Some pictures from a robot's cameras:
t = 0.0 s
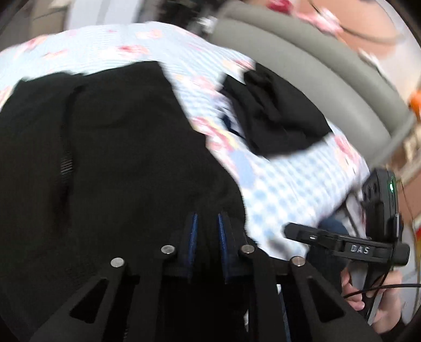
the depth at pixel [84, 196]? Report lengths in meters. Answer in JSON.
{"value_m": 0.156}
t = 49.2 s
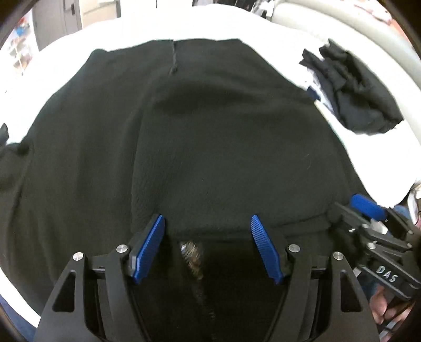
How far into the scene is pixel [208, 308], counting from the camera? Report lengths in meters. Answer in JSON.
{"value_m": 0.101}
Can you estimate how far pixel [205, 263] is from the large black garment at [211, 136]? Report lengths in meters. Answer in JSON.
{"value_m": 0.116}
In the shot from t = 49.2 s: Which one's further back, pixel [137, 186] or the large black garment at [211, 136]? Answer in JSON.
{"value": "large black garment at [211, 136]"}
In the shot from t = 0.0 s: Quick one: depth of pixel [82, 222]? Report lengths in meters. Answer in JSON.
{"value_m": 0.139}
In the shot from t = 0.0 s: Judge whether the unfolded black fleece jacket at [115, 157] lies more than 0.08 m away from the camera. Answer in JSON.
{"value": true}
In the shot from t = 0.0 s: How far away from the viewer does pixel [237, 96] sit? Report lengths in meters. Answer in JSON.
{"value_m": 0.344}
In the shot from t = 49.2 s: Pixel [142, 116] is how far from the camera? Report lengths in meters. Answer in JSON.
{"value_m": 0.163}
